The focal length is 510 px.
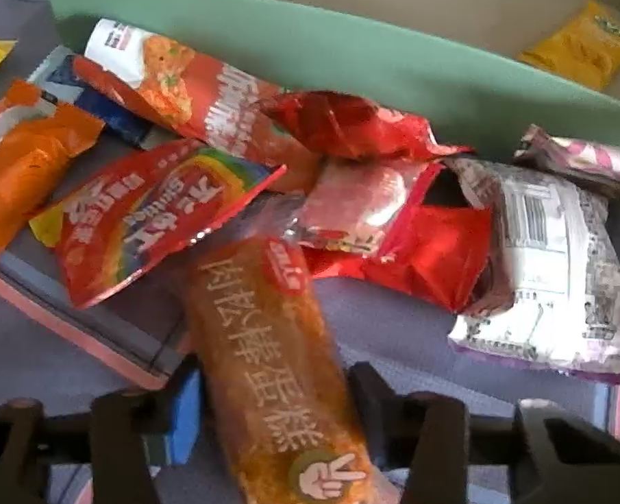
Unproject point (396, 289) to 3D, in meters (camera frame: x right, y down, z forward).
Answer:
(0.033, 0.014, 0.190)

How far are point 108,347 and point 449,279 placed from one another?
12.0 cm

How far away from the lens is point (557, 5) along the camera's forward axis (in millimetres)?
314

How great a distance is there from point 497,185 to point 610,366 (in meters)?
0.09

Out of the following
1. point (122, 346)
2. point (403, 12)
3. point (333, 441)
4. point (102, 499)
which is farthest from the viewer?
point (403, 12)

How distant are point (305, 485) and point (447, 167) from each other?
0.455 feet

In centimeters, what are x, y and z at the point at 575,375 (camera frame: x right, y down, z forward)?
(10.4, 4.8, 17.5)

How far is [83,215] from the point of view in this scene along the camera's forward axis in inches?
7.14

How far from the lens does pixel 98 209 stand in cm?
18.1

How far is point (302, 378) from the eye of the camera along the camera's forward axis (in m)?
0.12

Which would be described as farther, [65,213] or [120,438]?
[65,213]

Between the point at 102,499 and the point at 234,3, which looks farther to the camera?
the point at 234,3

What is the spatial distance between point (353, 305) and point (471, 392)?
5.4 cm

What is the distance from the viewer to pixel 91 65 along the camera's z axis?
0.19 metres

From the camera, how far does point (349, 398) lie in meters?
0.12

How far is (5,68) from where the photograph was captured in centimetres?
24.8

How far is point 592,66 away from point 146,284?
27.0cm

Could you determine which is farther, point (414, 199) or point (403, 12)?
point (403, 12)

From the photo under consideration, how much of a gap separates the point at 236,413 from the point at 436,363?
84 millimetres

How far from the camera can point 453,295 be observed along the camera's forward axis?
0.17 metres

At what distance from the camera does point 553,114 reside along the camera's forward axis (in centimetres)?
19.5

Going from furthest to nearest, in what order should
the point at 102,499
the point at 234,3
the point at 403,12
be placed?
the point at 403,12 > the point at 234,3 > the point at 102,499

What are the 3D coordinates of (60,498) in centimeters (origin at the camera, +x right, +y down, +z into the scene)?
(-7.9, 7.9, 13.5)
